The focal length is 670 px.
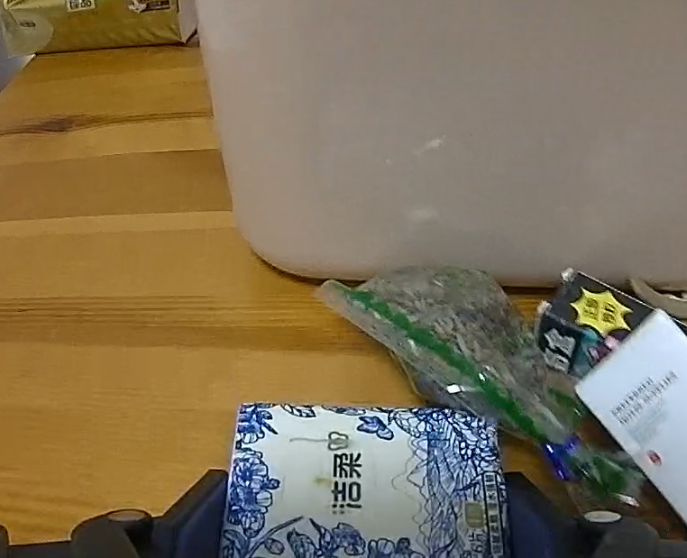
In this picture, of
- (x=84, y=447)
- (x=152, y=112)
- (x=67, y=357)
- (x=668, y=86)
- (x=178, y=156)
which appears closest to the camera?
(x=668, y=86)

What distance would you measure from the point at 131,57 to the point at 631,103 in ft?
1.081

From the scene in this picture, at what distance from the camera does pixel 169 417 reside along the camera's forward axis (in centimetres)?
19.0

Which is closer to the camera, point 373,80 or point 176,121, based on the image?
point 373,80

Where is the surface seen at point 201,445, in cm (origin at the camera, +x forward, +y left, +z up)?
(18.2, 4.0, -4.6)

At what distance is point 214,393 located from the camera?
0.644ft

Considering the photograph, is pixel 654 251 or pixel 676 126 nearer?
pixel 676 126

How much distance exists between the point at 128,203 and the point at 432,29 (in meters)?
0.171

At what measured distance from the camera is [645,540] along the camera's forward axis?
0.087 metres

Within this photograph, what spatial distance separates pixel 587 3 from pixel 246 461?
122mm

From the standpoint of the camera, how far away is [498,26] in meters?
0.140

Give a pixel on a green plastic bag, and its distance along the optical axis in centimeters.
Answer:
(456,330), 16.1 centimeters

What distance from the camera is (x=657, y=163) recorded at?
16.3 centimetres

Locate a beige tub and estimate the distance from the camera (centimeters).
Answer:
[556,96], 15.2 centimeters

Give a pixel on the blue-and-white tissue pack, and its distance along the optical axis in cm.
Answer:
[366, 503], 12.9 cm

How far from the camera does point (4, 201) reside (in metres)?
0.279

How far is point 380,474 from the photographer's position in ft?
0.435

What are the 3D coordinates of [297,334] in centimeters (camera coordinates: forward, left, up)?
(21.4, 1.5, -1.8)

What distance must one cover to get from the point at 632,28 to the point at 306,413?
0.369ft

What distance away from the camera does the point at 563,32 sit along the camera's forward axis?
0.139m
